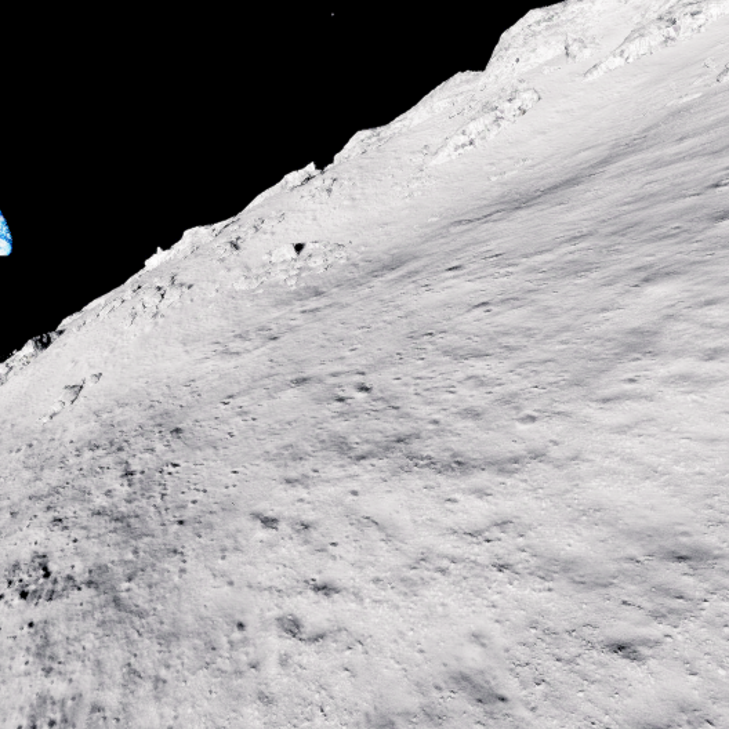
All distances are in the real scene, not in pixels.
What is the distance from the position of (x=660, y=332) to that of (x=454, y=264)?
505 inches

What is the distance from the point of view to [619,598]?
25.2 feet

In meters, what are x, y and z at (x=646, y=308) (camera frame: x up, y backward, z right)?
(1.67, -13.44, 8.32)

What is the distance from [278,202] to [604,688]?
5286 cm

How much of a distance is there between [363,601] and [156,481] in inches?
443

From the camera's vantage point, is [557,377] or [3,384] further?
[3,384]

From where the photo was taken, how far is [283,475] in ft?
46.9

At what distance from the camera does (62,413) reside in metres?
33.1

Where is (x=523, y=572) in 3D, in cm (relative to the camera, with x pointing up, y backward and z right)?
(-400, -872, 305)

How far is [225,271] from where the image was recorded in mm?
41502

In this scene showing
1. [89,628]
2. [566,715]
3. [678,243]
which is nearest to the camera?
[566,715]

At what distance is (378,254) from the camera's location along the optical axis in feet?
111

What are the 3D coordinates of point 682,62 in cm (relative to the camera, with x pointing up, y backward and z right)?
(2431, -3633, 2549)

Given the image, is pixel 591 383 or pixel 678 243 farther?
pixel 678 243

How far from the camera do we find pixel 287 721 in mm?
8052

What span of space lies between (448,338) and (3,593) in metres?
17.9

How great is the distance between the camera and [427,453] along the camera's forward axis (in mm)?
12559

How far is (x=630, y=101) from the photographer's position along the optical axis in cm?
3623

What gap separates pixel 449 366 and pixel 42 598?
15.1 meters

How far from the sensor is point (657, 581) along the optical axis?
7.67 meters

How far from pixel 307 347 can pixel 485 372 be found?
10.9 meters

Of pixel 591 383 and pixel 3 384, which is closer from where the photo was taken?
pixel 591 383

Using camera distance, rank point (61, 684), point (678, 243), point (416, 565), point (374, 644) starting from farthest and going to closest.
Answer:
point (678, 243) > point (61, 684) > point (416, 565) > point (374, 644)
